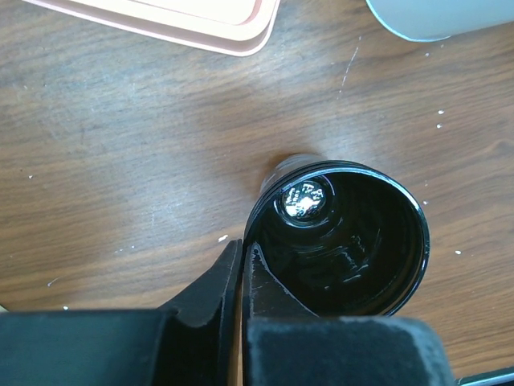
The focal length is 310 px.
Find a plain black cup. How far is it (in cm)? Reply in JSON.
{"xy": [340, 232], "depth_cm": 20.0}
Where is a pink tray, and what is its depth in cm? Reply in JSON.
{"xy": [202, 30], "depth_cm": 20.6}
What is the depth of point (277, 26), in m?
0.211
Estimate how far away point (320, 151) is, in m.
0.242
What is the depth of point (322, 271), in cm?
18.8
